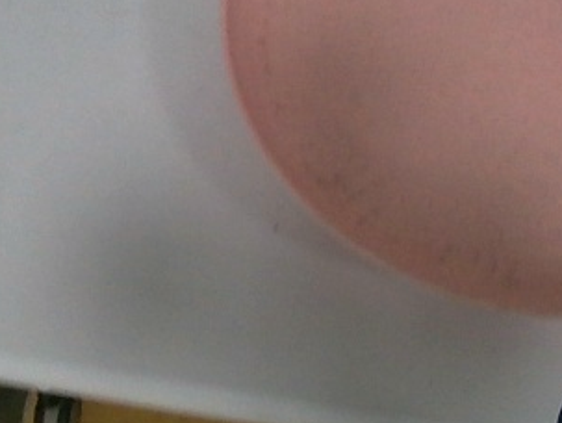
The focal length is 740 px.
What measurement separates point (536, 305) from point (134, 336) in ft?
0.43

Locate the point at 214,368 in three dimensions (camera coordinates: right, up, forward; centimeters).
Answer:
(-2.3, -5.3, 25.0)

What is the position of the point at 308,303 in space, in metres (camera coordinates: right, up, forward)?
(0.009, -0.032, 0.258)

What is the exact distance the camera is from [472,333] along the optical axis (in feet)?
0.84

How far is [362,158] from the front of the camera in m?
0.27

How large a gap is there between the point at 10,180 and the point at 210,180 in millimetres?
78

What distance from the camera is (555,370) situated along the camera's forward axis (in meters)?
0.25

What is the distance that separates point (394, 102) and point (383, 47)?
0.02 m

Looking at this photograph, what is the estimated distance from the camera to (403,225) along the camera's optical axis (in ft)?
0.86

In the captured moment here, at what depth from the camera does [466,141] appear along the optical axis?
0.28 meters

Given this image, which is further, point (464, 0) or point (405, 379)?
point (464, 0)

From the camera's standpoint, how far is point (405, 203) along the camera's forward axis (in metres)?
0.27

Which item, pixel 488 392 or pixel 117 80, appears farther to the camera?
pixel 117 80

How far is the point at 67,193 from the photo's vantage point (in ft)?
0.89

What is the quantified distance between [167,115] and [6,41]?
0.259 feet

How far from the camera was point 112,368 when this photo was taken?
0.25 meters

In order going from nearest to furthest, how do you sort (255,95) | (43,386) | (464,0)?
(43,386), (255,95), (464,0)
